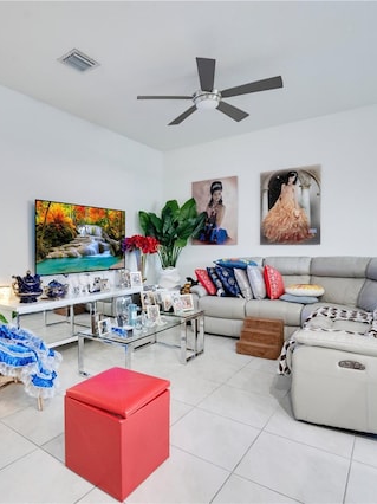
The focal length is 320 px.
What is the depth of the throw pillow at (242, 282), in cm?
397.9
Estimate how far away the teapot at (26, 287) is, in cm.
306.6
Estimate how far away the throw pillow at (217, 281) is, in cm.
418.4
